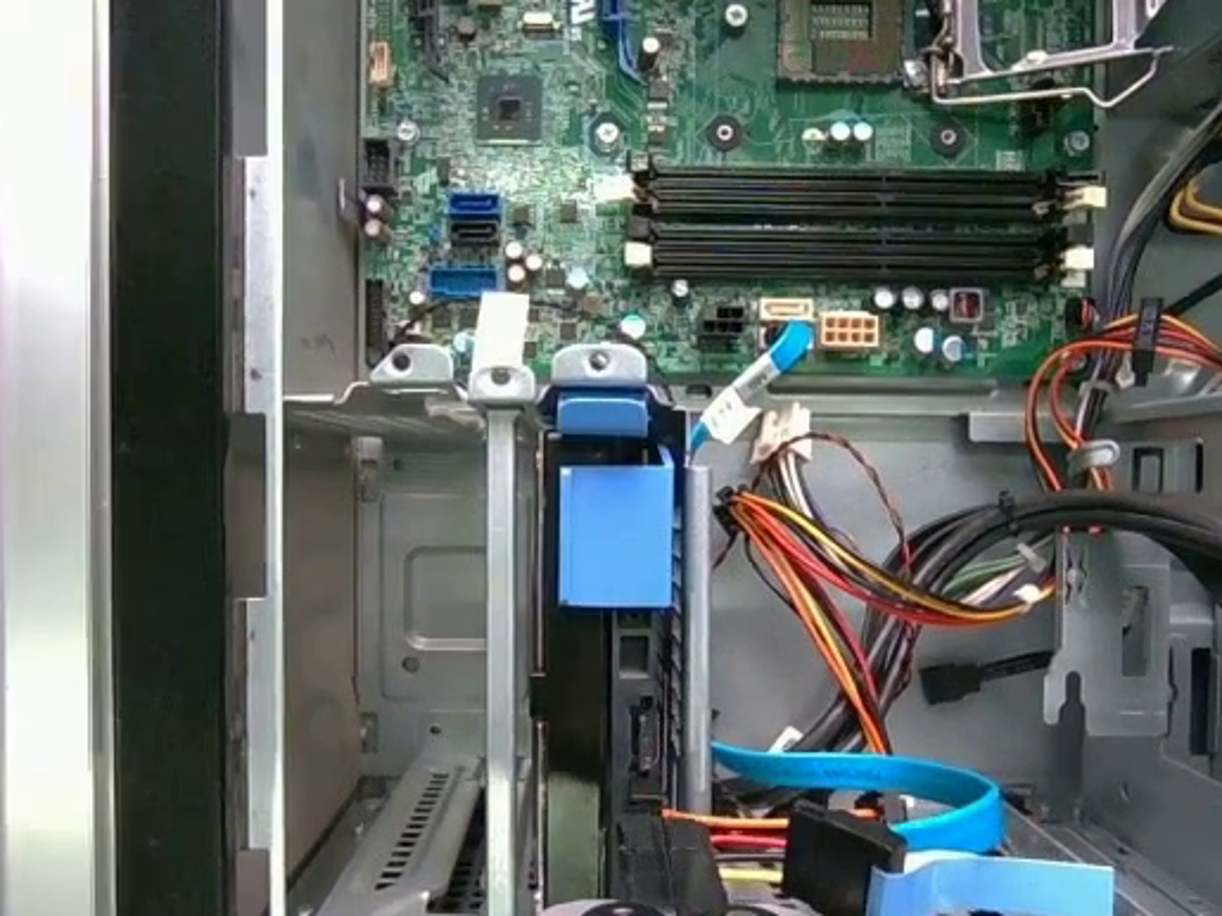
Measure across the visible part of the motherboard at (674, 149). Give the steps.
Physical size ≈ 24.4 cm
Edge pixels: (364, 149), (1092, 149)
Apparent size = 1092 − 364 = 728 px
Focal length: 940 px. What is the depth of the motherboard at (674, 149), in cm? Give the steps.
Depth = focal length × physical size ÷ apparent size = 940 × 24.4 ÷ 728 = 31.5 cm
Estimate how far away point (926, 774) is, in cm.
20.1
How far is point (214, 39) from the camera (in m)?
0.16
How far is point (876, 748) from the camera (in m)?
0.26
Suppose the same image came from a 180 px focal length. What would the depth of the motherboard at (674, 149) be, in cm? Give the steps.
Depth = focal length × physical size ÷ apparent size = 180 × 24.4 ÷ 728 = 6.0 cm
